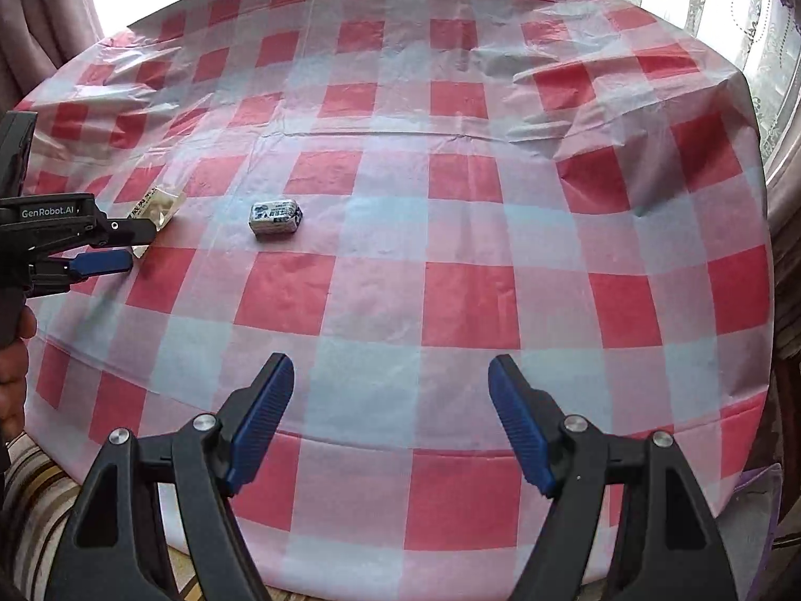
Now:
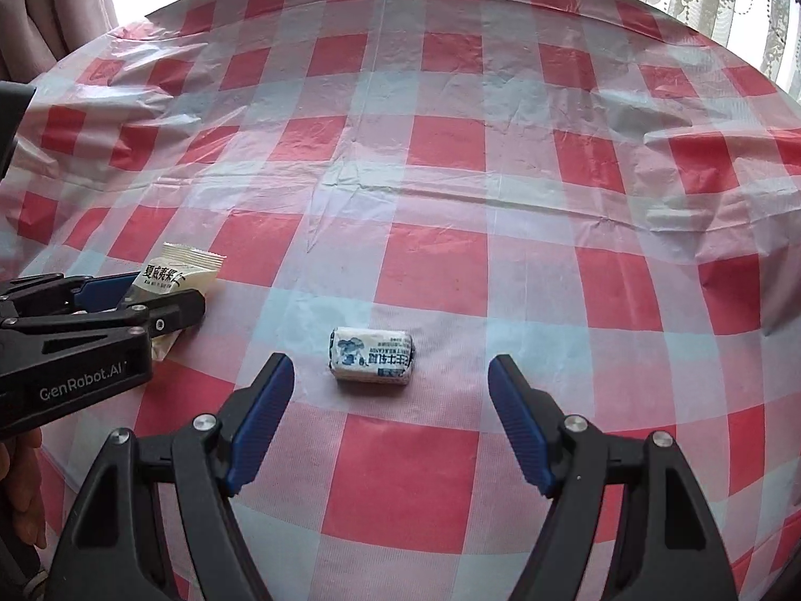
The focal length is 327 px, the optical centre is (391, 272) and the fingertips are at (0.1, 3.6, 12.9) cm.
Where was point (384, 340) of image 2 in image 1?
[279, 204]
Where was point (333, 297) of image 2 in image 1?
[258, 195]
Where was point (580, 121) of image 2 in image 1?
[455, 72]
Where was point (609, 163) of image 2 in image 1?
[476, 99]
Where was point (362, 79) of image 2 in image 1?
[295, 65]
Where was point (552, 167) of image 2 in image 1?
[424, 107]
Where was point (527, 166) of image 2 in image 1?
[404, 108]
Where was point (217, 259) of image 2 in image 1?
[188, 188]
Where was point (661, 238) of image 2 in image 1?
[519, 146]
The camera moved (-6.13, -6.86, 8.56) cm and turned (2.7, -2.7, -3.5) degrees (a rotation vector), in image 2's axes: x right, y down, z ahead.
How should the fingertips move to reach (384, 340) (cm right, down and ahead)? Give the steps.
Match in image 1: (279, 204)
Lens distortion: small
Corrected for the turn = (279, 204) rotated by (-2.7, 2.7, 3.5) degrees = (301, 215)
Parallax in y = 215 - 340 = -125 px
Pixels from centre = 215 - 272 = -57 px
Depth = (focal length * move down - pixels from centre * move ahead) / parallax = (327 * (-6.86) - (-57) * 8.56) / (-125) = (-2243.22 - (-487.92)) / (-125) = -1755.3 / (-125) = 14.0 cm
Right of the camera = (x - centre x) * depth / focal length = (384 - 391) * 14.0 / 327 = -0.3 cm
Down from the camera = (y - centre y) * depth / focal length = (340 - 272) * 14.0 / 327 = 2.9 cm
Offset = (right, down, depth) - fingertips = (-0.3, 2.9, 14.0) - (0.1, 3.6, 12.9) = (-0.4, -0.7, 1.1) cm
Between the fingers? maybe
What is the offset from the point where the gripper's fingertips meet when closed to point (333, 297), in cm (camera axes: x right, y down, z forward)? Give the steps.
Match in image 1: (258, 195)
Lens distortion: too large to triangulate
Depth by eye: about 16.2 cm
Right of the camera = (x - centre x) * depth / focal length = (333 - 391) * 16.2 / 327 = -2.9 cm
Down from the camera = (y - centre y) * depth / focal length = (297 - 272) * 16.2 / 327 = 1.2 cm
Offset = (right, down, depth) - fingertips = (-2.9, 1.2, 16.2) - (0.1, 3.6, 12.9) = (-3.0, -2.4, 3.3) cm
Between the fingers? no
